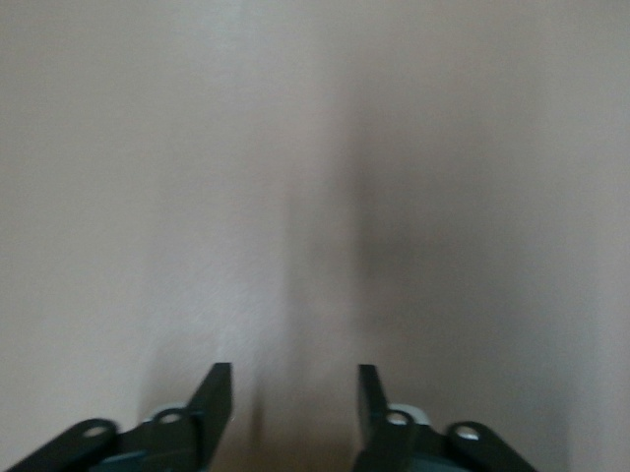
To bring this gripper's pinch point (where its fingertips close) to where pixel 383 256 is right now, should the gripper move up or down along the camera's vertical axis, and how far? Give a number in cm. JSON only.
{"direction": "up", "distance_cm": 4.9}

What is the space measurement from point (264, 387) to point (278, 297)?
0.248 ft

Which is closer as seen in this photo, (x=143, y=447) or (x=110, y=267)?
(x=143, y=447)

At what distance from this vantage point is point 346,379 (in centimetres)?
31.8

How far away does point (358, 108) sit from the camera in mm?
331

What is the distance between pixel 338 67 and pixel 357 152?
7.8 cm

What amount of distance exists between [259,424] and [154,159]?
239 millimetres

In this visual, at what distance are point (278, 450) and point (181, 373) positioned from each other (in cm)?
10.2

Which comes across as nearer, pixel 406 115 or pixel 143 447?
pixel 143 447

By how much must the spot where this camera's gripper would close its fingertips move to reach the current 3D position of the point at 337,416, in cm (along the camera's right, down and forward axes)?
(2.6, 8.5, 15.2)

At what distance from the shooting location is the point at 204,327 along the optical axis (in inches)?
12.48

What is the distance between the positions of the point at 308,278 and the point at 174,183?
0.139 metres

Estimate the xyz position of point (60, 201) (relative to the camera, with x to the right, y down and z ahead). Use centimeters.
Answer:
(-21.6, -3.3, 31.7)

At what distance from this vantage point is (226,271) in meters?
0.320

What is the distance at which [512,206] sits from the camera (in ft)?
1.091

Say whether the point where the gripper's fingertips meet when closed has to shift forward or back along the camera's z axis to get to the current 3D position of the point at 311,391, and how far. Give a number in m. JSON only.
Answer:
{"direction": "forward", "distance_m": 0.153}

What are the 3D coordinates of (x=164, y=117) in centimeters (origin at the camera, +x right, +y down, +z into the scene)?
(-13.1, -10.5, 32.5)

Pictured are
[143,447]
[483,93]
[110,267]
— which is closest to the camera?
[143,447]

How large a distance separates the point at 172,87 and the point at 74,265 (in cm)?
17.2

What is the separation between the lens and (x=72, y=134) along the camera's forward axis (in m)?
0.321

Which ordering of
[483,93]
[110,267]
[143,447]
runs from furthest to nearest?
[483,93] → [110,267] → [143,447]

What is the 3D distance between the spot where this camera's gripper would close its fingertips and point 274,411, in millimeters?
173

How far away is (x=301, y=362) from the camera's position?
0.318 metres

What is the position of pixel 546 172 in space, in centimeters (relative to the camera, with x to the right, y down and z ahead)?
(20.4, -6.0, 33.8)

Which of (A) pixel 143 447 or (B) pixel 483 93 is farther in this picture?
(B) pixel 483 93

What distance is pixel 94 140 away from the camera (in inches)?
12.66

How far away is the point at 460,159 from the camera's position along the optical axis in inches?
13.07
